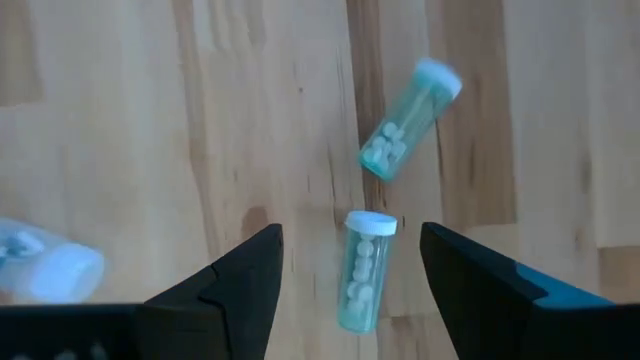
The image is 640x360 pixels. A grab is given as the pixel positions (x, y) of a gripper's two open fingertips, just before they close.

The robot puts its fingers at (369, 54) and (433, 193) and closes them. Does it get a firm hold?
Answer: No

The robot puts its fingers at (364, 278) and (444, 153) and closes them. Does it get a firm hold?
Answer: No

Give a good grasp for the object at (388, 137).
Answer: [[362, 185], [444, 63]]

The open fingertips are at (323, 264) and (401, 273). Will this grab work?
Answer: Yes

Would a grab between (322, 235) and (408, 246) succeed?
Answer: Yes

